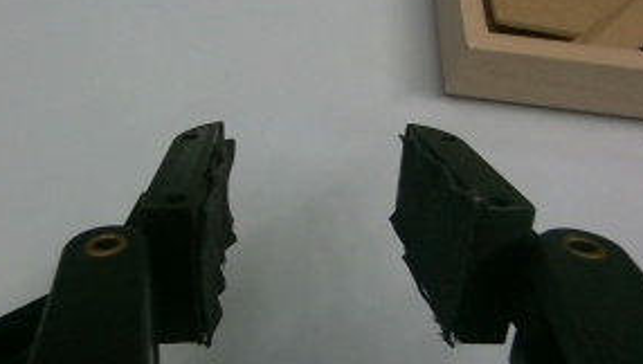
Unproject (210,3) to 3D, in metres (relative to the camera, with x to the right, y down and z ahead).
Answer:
(-0.052, -0.083, 0.217)

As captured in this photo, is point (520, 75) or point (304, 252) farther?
point (520, 75)

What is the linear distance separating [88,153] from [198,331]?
4.50 inches

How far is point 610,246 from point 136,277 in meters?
0.068

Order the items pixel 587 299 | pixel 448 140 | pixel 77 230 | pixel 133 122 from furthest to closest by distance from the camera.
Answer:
1. pixel 133 122
2. pixel 77 230
3. pixel 448 140
4. pixel 587 299

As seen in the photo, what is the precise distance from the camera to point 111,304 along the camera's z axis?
5.9 centimetres

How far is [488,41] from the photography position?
0.178 m

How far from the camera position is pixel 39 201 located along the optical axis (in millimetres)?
157

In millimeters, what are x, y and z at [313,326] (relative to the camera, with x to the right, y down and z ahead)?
(-3, 43, 149)

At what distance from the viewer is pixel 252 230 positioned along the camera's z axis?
0.162 m

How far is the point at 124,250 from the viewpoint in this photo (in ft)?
0.225

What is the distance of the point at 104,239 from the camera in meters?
0.071

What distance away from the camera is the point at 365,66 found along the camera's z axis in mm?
207

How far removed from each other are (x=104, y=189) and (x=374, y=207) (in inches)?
3.67

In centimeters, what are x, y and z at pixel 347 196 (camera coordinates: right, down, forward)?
(0.8, 0.5, 17.3)

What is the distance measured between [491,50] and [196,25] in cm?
12.1

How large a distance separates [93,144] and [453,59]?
13.9 centimetres

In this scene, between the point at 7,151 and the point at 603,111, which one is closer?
the point at 7,151

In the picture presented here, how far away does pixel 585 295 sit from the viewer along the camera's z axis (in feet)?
0.217

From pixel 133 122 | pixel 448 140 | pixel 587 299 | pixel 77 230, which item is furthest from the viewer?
pixel 133 122

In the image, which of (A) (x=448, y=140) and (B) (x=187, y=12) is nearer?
(A) (x=448, y=140)

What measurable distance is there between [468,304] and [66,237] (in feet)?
0.416

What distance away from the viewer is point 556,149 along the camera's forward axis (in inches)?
7.69
